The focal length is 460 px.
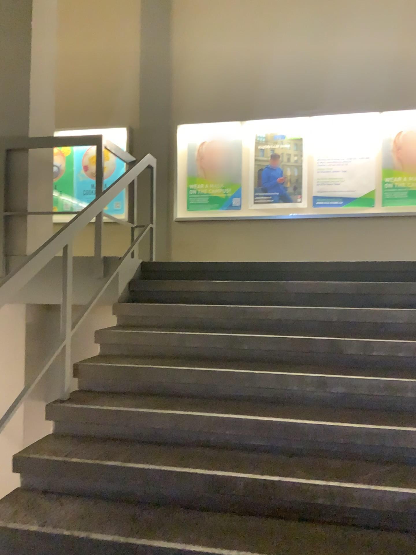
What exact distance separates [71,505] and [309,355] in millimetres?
1461

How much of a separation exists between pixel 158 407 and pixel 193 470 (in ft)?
1.71

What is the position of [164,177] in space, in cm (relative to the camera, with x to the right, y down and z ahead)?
(-37, -82, 404)

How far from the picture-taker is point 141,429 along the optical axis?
91.3 inches

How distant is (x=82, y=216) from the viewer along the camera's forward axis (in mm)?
2768

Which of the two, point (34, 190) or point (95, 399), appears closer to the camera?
point (95, 399)

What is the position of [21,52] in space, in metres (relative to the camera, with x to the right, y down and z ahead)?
(-1.46, -1.72, 3.63)

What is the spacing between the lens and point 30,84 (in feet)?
11.9

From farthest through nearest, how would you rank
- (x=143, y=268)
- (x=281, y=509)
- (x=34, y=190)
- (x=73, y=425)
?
(x=143, y=268) > (x=34, y=190) > (x=73, y=425) > (x=281, y=509)

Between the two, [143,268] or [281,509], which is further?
[143,268]

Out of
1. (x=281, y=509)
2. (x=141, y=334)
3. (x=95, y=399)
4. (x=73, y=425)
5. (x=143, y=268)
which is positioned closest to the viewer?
(x=281, y=509)

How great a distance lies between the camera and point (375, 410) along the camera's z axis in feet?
7.45

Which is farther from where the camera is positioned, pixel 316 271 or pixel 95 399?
pixel 316 271

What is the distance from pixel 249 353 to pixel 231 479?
91 cm

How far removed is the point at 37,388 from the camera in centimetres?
350

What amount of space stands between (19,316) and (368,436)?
2596 millimetres

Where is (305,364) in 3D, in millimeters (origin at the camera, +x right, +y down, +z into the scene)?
(555, 523, 2607)

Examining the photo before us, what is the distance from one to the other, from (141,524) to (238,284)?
1926mm

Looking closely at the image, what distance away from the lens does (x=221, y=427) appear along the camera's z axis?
7.47 feet

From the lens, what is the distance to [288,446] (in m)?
2.16

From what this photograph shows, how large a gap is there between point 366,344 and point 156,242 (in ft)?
6.76

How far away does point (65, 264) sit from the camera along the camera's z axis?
3.29m

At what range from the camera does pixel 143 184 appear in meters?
3.95
